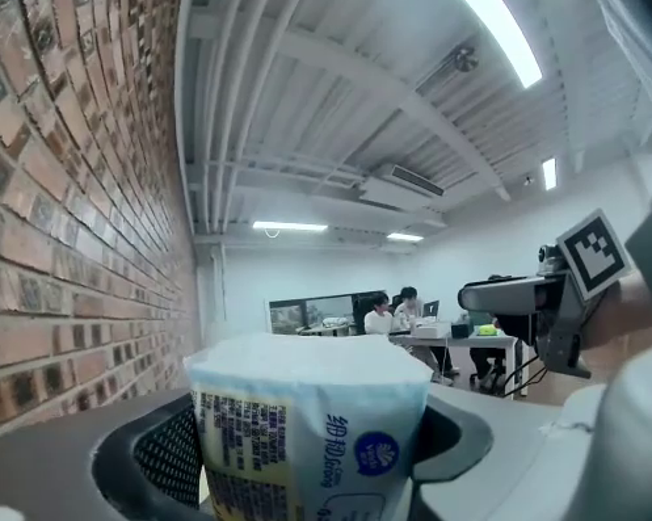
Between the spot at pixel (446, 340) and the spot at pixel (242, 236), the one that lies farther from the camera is the spot at pixel (242, 236).
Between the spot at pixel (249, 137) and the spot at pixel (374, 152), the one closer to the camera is the spot at pixel (249, 137).
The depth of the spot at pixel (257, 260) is 3.90 meters.
